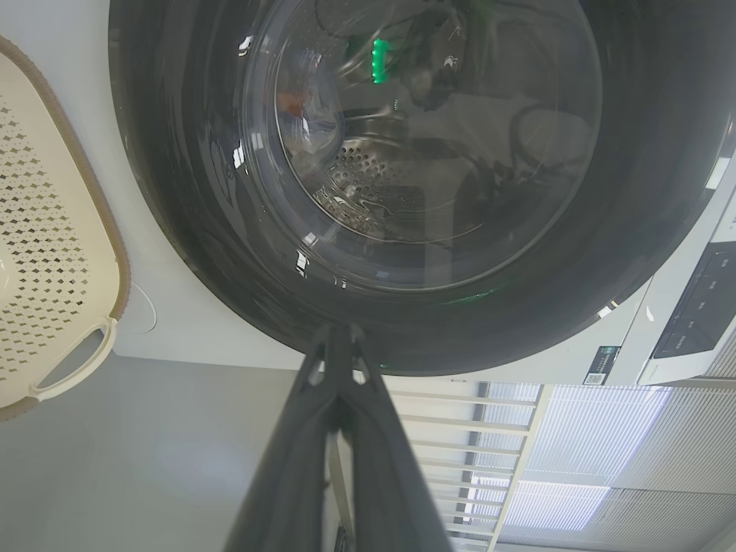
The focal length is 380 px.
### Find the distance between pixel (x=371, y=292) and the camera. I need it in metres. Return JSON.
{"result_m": 0.390}

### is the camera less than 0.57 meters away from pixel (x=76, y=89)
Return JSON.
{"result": true}

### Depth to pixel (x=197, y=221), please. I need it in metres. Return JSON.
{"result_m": 0.336}

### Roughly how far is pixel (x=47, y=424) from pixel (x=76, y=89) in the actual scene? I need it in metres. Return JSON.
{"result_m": 0.413}

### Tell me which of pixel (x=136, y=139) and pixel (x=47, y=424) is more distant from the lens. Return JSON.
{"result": "pixel (x=47, y=424)"}

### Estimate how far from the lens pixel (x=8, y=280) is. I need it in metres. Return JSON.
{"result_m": 0.402}

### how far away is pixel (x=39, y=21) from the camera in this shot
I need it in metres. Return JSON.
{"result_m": 0.291}

